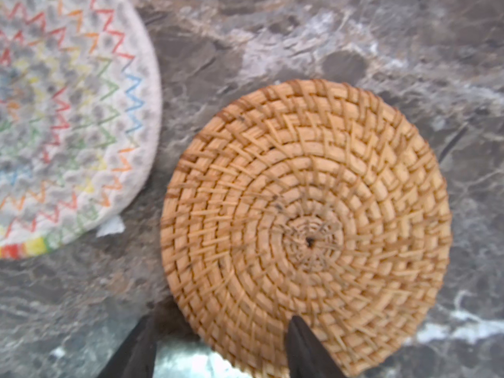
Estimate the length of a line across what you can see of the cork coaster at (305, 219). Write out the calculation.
True size: about 10.6 cm
Edges: (162, 250), (449, 210)
Size in pixels = sqrt((449 - 162)^2 + (250 - 210)^2) = 290 px
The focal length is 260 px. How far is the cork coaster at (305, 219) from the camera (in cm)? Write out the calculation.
Distance = focal length * true size / size in pixels = 260 * 10.6 / 290 = 9.5 cm
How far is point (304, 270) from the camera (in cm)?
9.8
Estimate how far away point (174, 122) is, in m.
0.098
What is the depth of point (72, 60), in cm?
9.0
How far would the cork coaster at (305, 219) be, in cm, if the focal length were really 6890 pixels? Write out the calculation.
Distance = focal length * true size / size in pixels = 6890 * 10.6 / 290 = 251.8 cm
